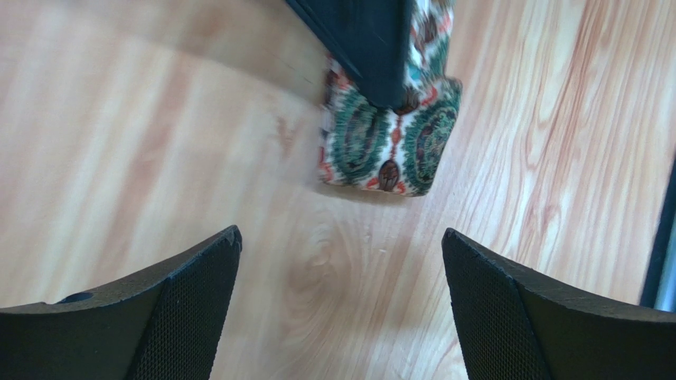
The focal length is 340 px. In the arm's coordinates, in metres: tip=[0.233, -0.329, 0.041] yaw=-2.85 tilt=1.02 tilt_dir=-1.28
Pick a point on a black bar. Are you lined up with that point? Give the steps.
Black bar: at (365, 39)
Going straight down, the gripper lands at: (341, 237)
Offset right in the picture ≈ 0.008 m
Offset up in the picture ≈ 0.076 m
Picture right, in the arm's axes = (cos(yaw), sin(yaw)) = (cos(-2.85), sin(-2.85)) = (-0.958, -0.287)
Picture up, in the arm's axes = (-sin(yaw), cos(yaw)) = (0.287, -0.958)
Move = offset right × picture right + offset up × picture up = 0.008 × (-0.958, -0.287) + 0.076 × (0.287, -0.958) = (0.014, -0.075) m
Target = tip + move = (0.233, -0.329) + (0.014, -0.075) = (0.247, -0.404) m
Length of the move = √(0.014² + (-0.075)²) = 0.076 m
Lined up (within 0.02 m)? 0.076 ≥ 0.02, so no
